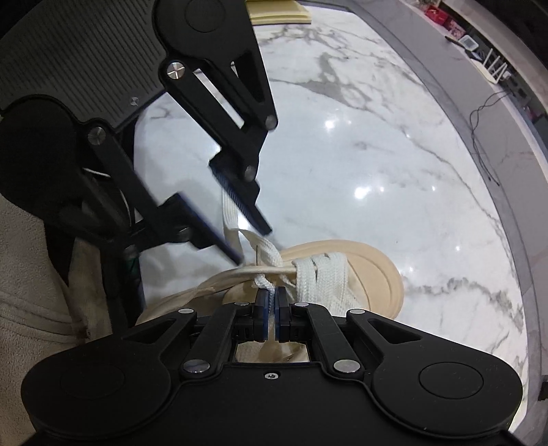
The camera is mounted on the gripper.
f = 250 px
**Please report the distance between the lens and the spot at [398, 320]. Answer in cm. Leave out the unit.**
25.7

**Please report the distance between the lens and the spot at [359, 292]. Answer in cm. Leave out the unit.**
19.2

**Please report the distance between the lens and the spot at [159, 348]. Answer in cm. Leave out the unit.**
6.2

**Please report the distance between the lens and the spot at [477, 185]. Answer in cm. Leave out the unit.**
36.0

**Please report the distance between the lens and the spot at [240, 178]. Answer in cm. Leave out the unit.**
12.3

**Please report the distance between the lens and the spot at [376, 342]. Answer in cm. Leave out the unit.**
6.6

**Guess how far the spot at [411, 51] is from the lens. Answer in cm. Leave out the unit.**
127.4

